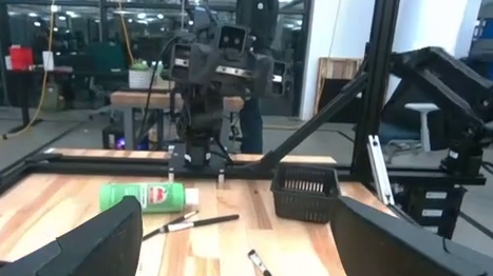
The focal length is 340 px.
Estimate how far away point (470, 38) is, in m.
3.317
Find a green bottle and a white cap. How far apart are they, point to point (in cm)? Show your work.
Green bottle: at (164, 197), depth: about 56.3 cm
White cap: at (192, 195), depth: about 59.0 cm
Gap in the image plane: about 4.5 cm
Depth gap = 59.0 - 56.3 = 2.7 cm
Straight-line distance = sqrt(gap in the image plane^2 + depth gap^2) = sqrt(4.5^2 + 2.7^2) = 5.2 cm
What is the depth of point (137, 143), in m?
2.211
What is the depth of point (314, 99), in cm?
385.9
